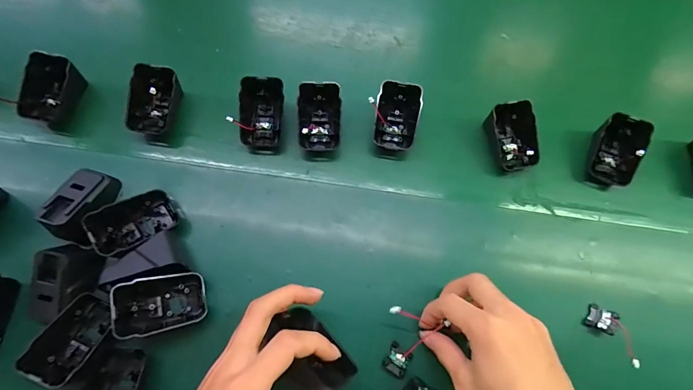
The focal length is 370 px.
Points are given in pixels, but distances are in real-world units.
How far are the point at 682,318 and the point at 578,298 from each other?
9.6cm

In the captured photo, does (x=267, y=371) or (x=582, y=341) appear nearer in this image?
(x=267, y=371)

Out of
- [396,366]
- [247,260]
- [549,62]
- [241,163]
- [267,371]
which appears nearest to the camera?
[267,371]

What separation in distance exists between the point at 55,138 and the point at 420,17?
131.0 cm

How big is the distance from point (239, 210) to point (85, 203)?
133 millimetres

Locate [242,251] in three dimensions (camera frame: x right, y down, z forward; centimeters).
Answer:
(-9.9, 5.3, 34.7)

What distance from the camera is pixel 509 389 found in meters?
0.233

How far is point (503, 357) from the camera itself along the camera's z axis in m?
0.238

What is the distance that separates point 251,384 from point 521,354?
173 millimetres

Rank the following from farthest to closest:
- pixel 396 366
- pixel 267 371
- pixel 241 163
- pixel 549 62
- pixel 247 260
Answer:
pixel 549 62, pixel 241 163, pixel 247 260, pixel 396 366, pixel 267 371

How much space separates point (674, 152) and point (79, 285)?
63.5 centimetres

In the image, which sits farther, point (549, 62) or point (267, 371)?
point (549, 62)

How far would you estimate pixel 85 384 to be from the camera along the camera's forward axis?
0.942 ft

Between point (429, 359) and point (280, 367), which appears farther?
point (429, 359)

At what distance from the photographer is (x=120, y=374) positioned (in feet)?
1.020

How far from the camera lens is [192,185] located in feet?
1.191

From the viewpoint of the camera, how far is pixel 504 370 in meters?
0.236

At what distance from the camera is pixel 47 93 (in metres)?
0.387

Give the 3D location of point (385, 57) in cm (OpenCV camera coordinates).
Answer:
(4.6, -16.4, 43.7)

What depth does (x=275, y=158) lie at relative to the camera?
38.7 cm

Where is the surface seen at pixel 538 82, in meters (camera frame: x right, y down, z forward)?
(0.705, -0.411, 1.342)

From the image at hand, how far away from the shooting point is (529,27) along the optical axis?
1.284 metres

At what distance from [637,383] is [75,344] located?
1.607 ft
